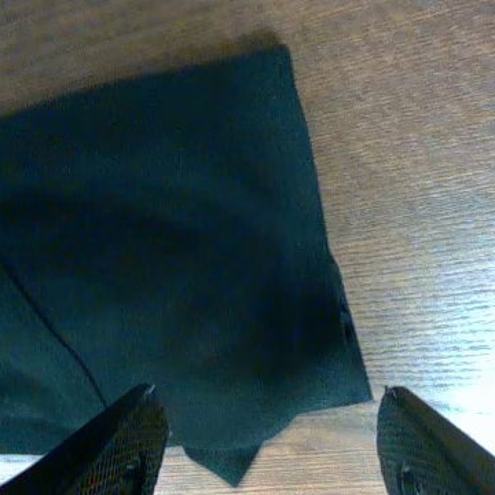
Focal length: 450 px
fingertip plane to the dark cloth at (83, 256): 90 mm
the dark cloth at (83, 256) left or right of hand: Left
